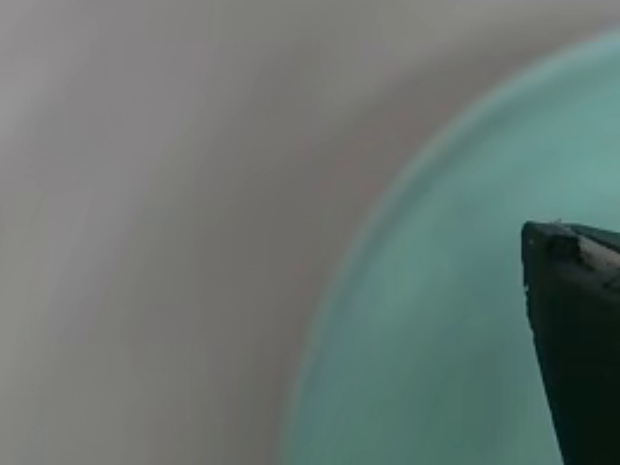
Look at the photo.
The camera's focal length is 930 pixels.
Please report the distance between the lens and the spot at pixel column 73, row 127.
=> 149 mm
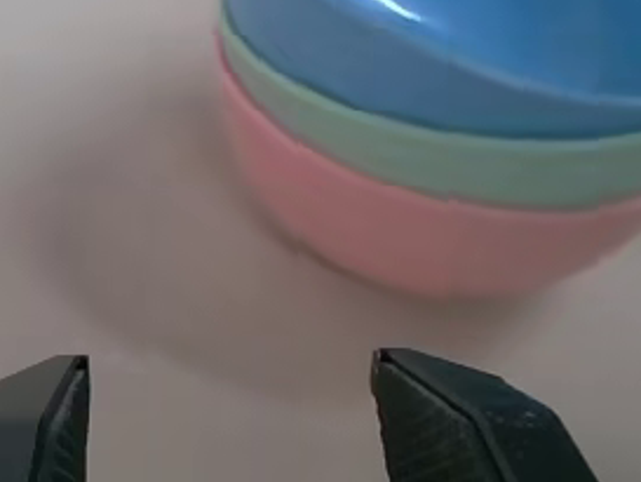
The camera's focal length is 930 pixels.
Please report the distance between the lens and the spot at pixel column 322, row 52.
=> 209 mm
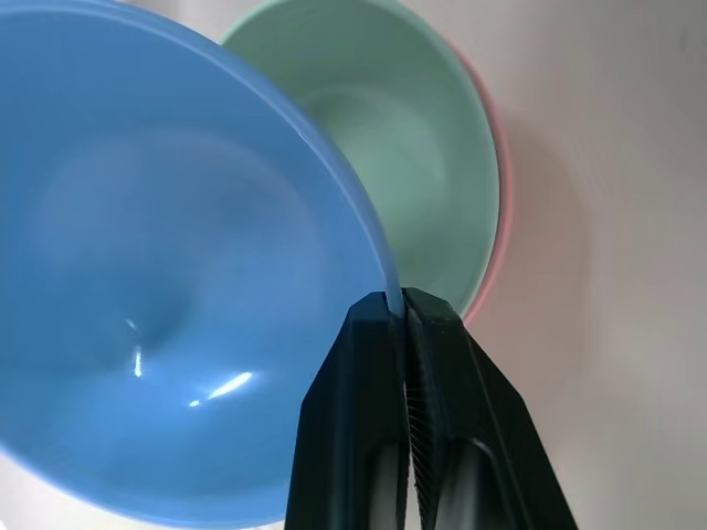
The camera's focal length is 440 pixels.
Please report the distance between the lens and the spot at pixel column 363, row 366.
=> 69 mm
